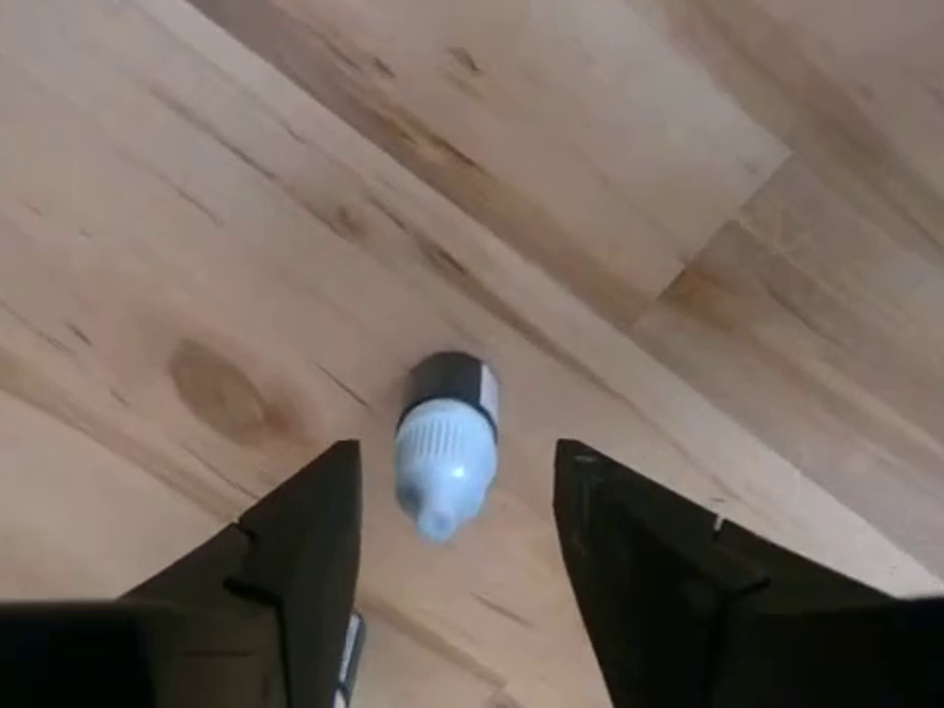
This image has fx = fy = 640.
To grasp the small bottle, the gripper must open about 0.017 metres.
